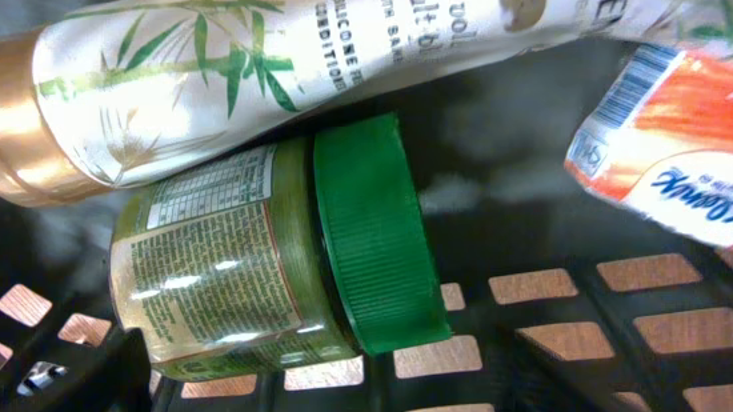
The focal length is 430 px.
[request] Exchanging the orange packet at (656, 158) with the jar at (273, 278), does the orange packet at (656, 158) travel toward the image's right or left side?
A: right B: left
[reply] B
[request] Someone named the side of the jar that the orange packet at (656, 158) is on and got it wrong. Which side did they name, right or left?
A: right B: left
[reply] B
